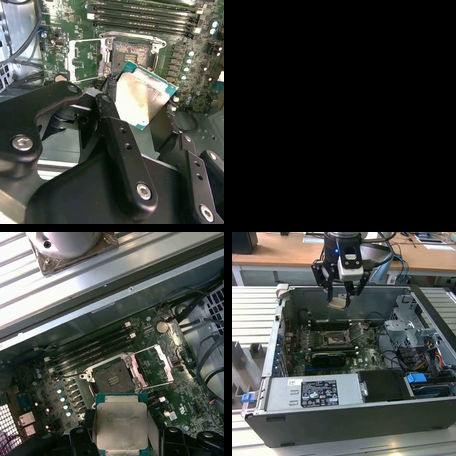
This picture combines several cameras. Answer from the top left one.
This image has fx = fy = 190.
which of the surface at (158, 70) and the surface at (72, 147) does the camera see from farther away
The surface at (158, 70)
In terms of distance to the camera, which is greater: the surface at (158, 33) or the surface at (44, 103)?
The surface at (158, 33)
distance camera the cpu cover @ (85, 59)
30.2 cm
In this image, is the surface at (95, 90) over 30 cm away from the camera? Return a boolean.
False
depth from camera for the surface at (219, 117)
27.6 cm
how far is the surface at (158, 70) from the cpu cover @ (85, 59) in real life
12.1 cm
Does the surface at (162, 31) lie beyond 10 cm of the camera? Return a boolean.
True
